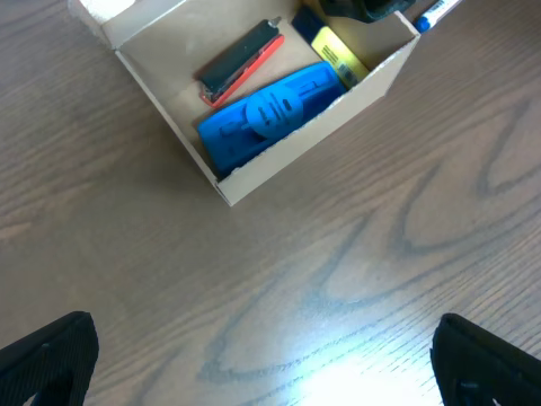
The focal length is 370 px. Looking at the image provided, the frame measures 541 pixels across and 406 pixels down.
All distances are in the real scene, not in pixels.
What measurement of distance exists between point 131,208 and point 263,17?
229 millimetres

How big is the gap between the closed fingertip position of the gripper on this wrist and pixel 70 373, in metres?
0.045

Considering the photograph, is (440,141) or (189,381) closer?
(189,381)

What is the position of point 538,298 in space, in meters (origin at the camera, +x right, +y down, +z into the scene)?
(0.243, 0.087, 0.335)

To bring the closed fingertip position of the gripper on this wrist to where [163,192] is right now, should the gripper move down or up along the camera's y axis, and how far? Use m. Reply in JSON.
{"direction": "up", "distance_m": 0.045}

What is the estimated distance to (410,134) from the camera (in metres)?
0.365

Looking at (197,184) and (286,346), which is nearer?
(286,346)

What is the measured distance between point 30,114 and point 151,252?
20.0 cm

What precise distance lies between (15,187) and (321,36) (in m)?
0.345

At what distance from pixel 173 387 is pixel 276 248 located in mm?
157

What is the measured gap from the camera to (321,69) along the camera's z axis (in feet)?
1.164

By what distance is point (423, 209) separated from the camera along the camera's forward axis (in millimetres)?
351

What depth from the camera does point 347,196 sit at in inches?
13.98

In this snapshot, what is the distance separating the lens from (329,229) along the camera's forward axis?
0.350m

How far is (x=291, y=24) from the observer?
0.381 m

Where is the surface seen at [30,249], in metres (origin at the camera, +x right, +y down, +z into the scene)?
(-0.237, 0.046, 0.353)

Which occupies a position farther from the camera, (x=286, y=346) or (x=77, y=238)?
(x=77, y=238)

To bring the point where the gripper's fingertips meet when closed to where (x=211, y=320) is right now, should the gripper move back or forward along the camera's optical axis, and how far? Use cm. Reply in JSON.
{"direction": "forward", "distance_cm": 24.2}

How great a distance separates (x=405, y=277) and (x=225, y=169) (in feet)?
0.638

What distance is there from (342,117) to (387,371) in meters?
0.230

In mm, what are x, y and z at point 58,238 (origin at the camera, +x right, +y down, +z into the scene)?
(-210, 35, 354)

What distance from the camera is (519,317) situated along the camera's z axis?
33.2 cm

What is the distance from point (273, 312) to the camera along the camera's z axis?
1.107 feet

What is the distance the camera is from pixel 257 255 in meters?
0.347

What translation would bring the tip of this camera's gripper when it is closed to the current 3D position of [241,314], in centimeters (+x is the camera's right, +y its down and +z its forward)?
(-2.3, 6.9, 24.3)
